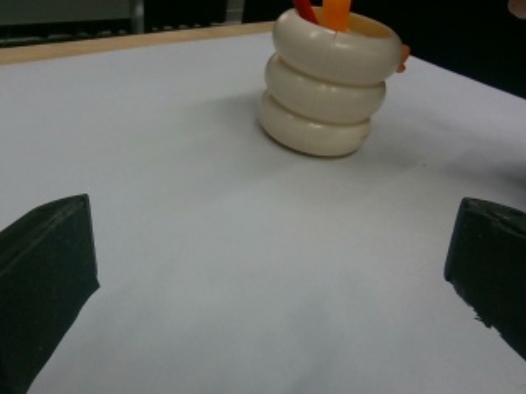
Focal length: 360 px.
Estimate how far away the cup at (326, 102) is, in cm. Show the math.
Real size ≈ 9.4 cm
Edge pixels: (316, 154), (342, 32)
Apparent size = √((342 - 316)² + (154 - 32)²) = 125 px
Depth = focal length · real size / apparent size = 360 · 9.4 / 125 = 27.1 cm
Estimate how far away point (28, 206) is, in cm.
21.4
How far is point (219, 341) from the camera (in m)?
0.168
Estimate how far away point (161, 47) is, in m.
0.454
